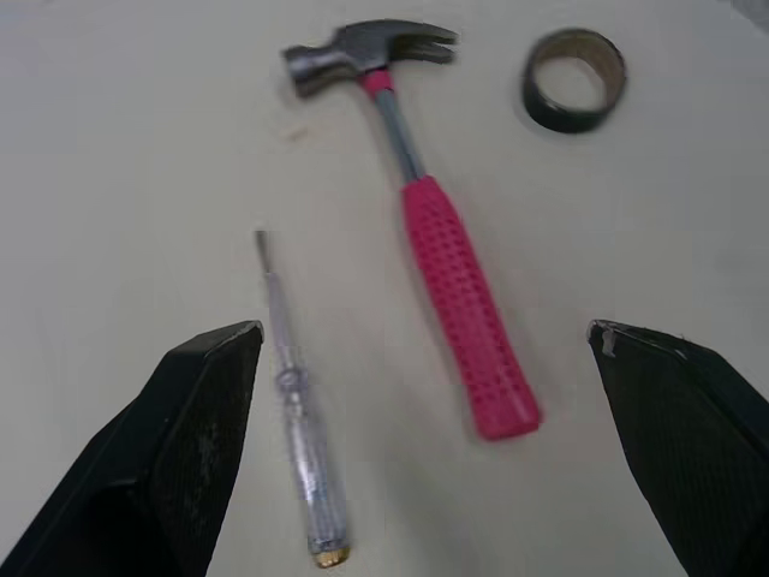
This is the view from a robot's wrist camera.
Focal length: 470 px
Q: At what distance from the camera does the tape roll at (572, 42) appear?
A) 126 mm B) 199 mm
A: B
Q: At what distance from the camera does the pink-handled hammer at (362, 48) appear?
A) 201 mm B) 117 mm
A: A
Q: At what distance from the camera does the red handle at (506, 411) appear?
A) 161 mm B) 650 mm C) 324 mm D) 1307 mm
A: A
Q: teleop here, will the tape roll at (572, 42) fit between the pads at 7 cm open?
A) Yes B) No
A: A
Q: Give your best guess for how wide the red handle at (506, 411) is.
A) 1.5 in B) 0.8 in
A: B
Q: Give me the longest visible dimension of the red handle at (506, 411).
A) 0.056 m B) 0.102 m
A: B
